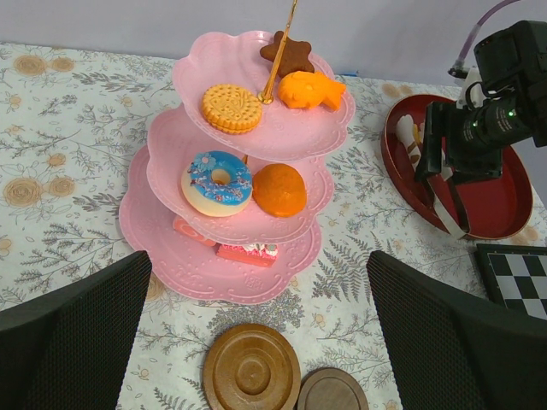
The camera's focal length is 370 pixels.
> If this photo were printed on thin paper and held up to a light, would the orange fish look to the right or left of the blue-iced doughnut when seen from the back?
Left
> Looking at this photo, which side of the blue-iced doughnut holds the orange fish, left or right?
Right
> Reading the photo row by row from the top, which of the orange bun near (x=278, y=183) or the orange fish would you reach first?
The orange fish
